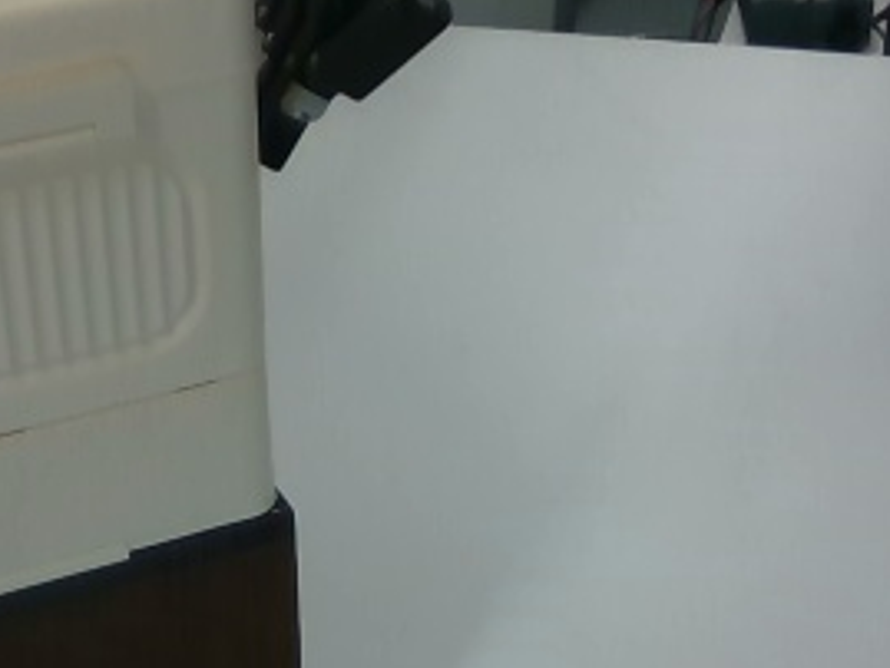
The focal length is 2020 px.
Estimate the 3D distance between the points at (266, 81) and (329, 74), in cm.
4.5
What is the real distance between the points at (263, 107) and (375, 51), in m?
0.06
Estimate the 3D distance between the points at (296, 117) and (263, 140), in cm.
1.7
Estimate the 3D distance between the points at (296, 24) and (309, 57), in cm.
2.8
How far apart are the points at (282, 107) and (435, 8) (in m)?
0.08
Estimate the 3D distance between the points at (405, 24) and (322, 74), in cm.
4.2
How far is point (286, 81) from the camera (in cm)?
83.4
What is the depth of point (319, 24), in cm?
81.9
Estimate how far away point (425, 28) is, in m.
0.79
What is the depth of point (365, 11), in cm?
79.2
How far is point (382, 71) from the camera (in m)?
0.81
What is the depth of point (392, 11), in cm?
78.2
